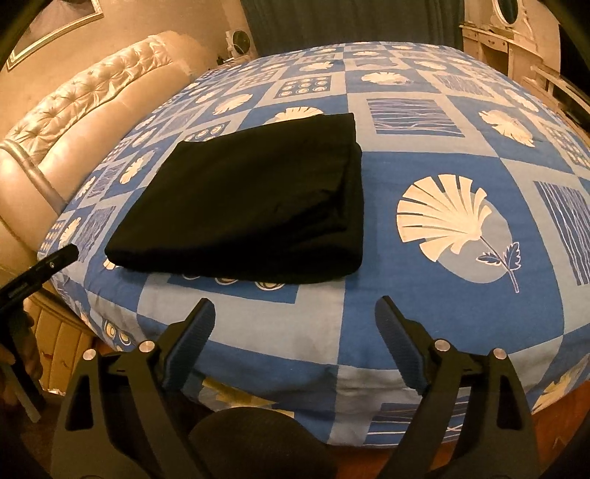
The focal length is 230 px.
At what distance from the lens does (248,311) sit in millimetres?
179

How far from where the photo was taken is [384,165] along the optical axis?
244mm

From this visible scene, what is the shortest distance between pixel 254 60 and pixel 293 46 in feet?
4.656

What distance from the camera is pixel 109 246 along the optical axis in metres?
0.224

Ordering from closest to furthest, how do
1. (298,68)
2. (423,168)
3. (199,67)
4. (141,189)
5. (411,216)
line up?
1. (411,216)
2. (423,168)
3. (141,189)
4. (298,68)
5. (199,67)

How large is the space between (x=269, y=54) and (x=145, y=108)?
2.125 metres

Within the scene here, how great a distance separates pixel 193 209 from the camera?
207 millimetres

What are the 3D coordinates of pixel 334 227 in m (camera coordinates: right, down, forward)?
(0.027, -0.007, 0.158)

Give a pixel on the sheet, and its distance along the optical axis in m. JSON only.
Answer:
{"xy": [461, 221], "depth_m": 0.175}

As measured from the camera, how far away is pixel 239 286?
0.197 metres

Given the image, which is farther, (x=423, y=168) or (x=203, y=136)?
(x=203, y=136)

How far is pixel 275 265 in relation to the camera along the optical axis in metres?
0.178

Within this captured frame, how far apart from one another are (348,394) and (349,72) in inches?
28.40

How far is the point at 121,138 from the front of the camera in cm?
85.2

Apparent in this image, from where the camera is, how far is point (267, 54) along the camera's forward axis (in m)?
2.215

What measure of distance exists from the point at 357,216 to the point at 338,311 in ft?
0.240

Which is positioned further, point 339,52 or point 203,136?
point 339,52

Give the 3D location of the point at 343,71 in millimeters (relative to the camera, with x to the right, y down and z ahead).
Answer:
(145, -500, 541)
